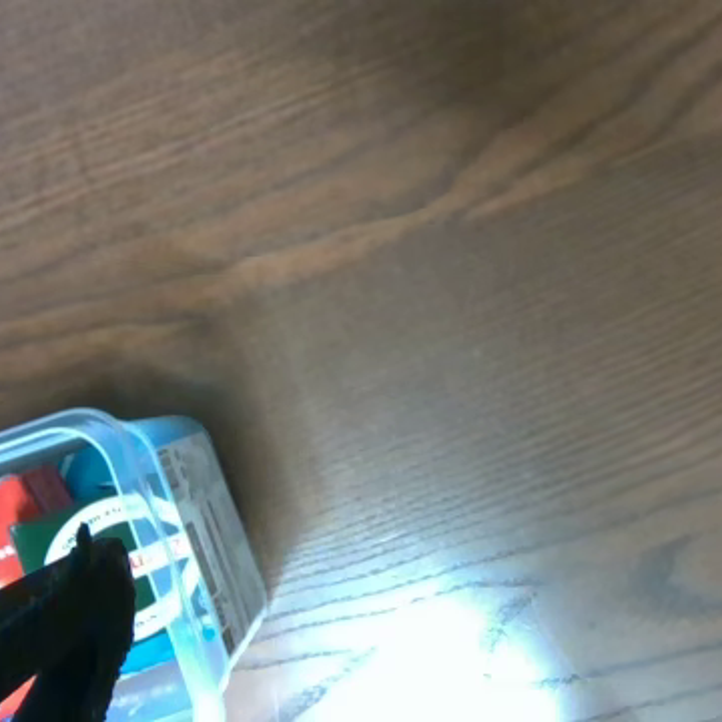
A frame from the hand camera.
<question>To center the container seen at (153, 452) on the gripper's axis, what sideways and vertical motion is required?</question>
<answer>Move 11.8cm to the left and 6.7cm down.</answer>
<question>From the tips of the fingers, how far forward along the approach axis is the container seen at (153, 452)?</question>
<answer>About 14.2cm.</answer>
